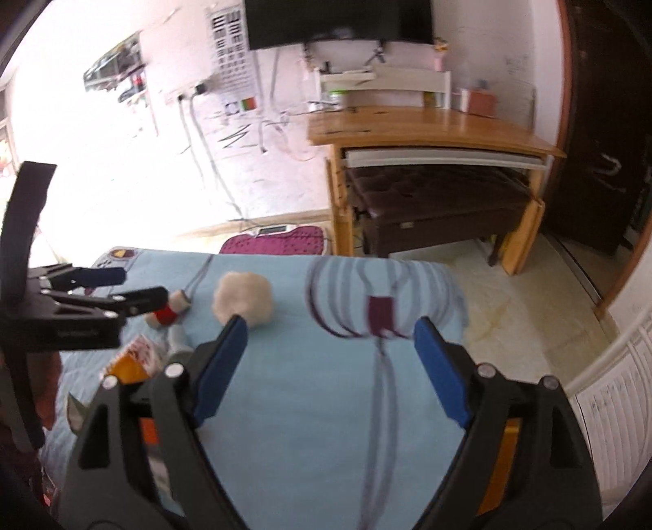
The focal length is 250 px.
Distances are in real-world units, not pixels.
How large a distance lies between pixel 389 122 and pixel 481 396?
38.45 inches

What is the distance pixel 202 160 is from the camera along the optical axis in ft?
4.330

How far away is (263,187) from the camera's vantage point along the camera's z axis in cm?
148.0

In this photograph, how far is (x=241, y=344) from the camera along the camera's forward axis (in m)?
0.108

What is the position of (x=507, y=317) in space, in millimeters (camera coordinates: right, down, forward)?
(860, 296, 975)

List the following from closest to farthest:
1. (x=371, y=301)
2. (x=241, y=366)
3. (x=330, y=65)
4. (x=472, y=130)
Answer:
(x=241, y=366) < (x=371, y=301) < (x=472, y=130) < (x=330, y=65)

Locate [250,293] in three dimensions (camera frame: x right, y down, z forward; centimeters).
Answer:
(-6.6, 3.0, 19.9)

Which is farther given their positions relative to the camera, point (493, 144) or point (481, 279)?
point (481, 279)

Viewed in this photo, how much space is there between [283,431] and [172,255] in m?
0.279

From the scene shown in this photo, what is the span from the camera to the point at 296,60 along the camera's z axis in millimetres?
1003

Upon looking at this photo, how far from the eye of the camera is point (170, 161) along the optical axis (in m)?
1.297

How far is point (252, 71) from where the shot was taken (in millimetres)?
1025

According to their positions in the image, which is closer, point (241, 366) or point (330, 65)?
point (241, 366)

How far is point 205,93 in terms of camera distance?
3.470 ft

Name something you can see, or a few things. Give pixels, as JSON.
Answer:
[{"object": "white slatted chair", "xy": [611, 391]}]

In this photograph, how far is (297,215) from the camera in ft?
5.304

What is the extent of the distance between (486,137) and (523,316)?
87.1cm

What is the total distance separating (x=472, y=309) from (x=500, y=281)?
293 millimetres
